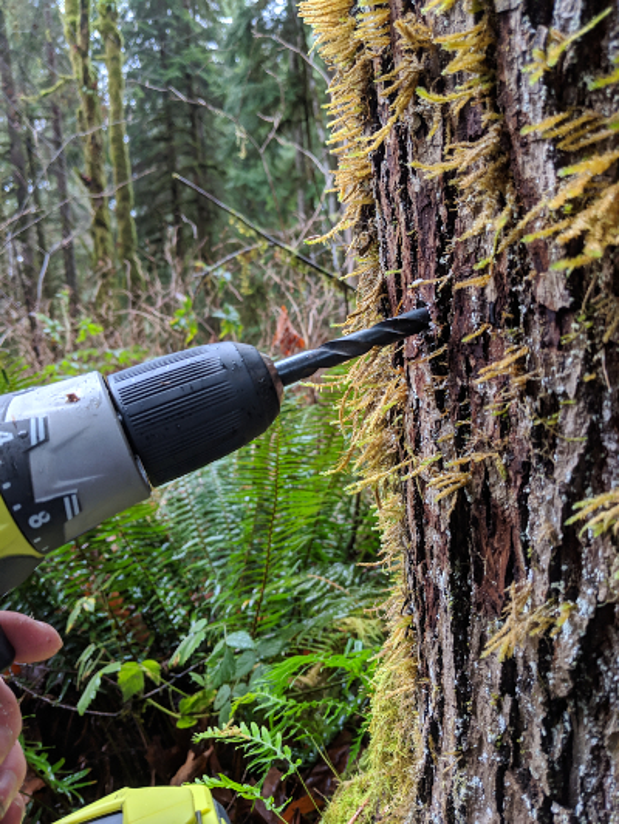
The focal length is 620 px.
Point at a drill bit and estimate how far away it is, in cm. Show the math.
Pixel: (352, 345)
Edge pixels: (279, 374), (429, 316)
Size in the image = sqrt((429 - 279)^2 + (374 - 316)^2) = 161 px
Real size: about 7.5 cm
Distance = focal length * real size / size in the image = 620 * 7.5 / 161 = 28.9 cm
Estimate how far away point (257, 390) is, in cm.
28.9
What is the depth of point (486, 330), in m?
0.27
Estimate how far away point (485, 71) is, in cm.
25.6
